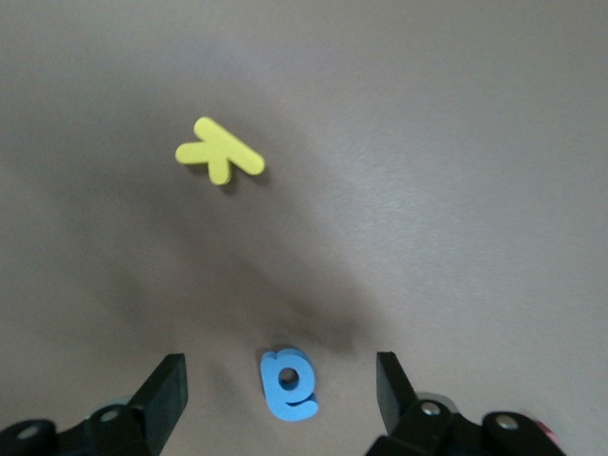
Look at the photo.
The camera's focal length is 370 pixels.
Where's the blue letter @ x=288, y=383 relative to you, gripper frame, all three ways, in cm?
right by 0.3 cm, down by 1.5 cm and forward by 0.9 cm
